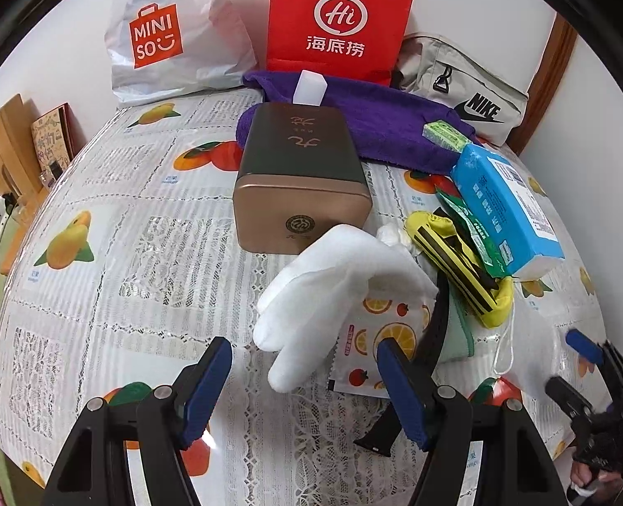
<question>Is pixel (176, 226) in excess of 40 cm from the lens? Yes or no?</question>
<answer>No.</answer>
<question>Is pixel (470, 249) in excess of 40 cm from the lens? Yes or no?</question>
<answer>No.</answer>
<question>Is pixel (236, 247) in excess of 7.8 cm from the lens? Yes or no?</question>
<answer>Yes.</answer>
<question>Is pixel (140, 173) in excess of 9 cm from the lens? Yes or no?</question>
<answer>Yes.</answer>
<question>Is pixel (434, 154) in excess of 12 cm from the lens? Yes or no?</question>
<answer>Yes.</answer>
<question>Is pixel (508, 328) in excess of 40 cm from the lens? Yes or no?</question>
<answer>No.</answer>
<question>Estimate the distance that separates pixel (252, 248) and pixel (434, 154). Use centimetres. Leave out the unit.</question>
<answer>23.0</answer>
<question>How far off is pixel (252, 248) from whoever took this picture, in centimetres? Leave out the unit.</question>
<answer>17.3</answer>
